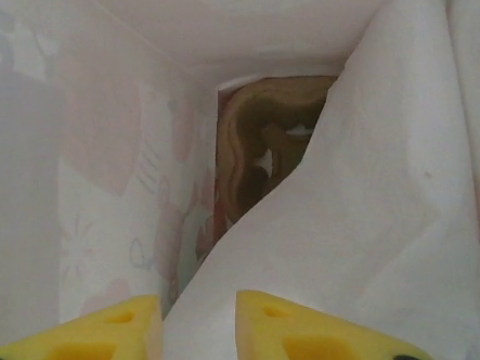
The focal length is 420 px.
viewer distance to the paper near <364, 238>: 0.132 meters
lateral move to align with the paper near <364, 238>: 0.052 meters to the right
